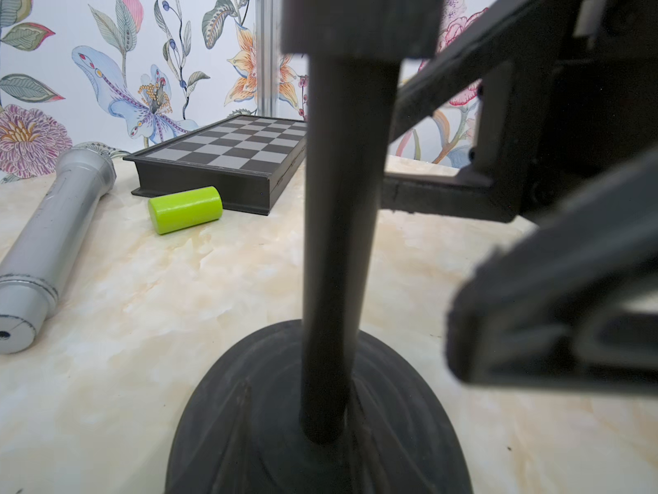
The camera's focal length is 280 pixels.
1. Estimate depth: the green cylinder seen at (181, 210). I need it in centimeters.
Around 23.5 centimeters.
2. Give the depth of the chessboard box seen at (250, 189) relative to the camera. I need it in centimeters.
Around 27.8 centimeters.
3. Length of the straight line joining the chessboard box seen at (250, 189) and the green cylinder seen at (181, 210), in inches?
Around 2.8 inches.
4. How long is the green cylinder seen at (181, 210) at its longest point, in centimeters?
Around 5.9 centimeters.
